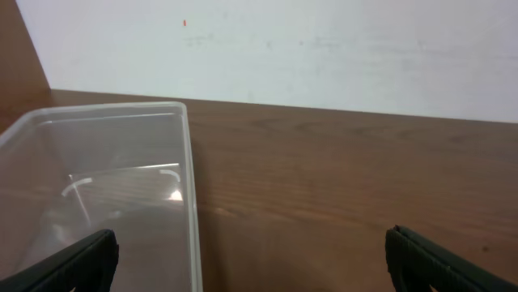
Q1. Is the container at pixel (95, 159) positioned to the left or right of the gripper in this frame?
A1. left

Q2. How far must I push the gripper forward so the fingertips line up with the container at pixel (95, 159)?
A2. approximately 259 mm

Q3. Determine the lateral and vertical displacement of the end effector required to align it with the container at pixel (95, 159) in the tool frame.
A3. 238 mm left, 111 mm down

